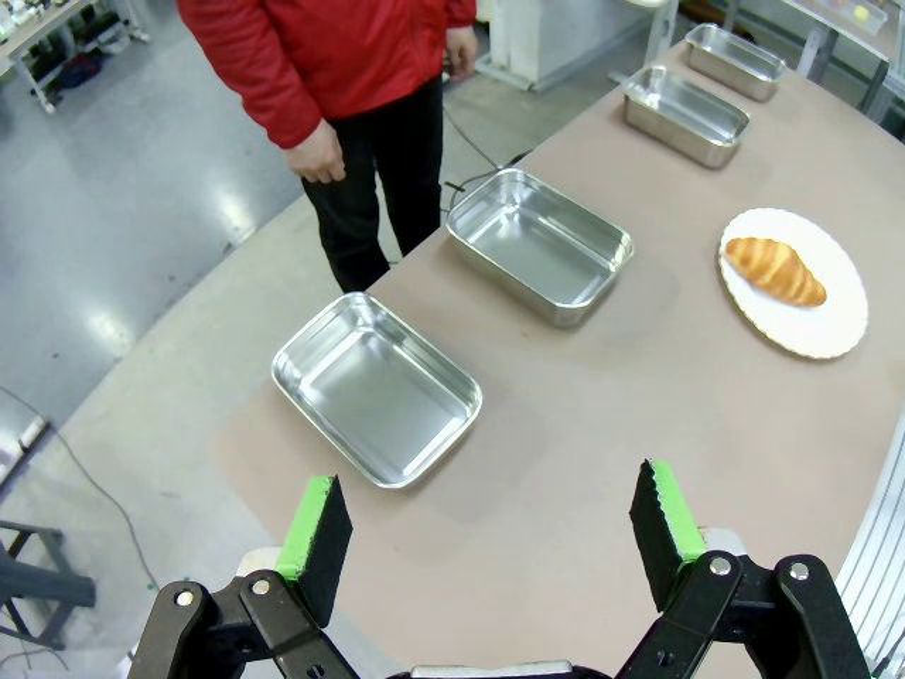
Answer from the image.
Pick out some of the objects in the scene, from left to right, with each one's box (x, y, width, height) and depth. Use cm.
rectangular metal tray: [272, 293, 210, 195], 50.8 cm
rectangular metal tray: [447, 168, 187, 159], 58.4 cm
rectangular metal tray: [624, 65, 125, 103], 70.9 cm
rectangular metal tray: [686, 24, 100, 78], 79.3 cm
white plate: [718, 208, 150, 151], 50.3 cm
croissant: [725, 238, 101, 69], 50.6 cm

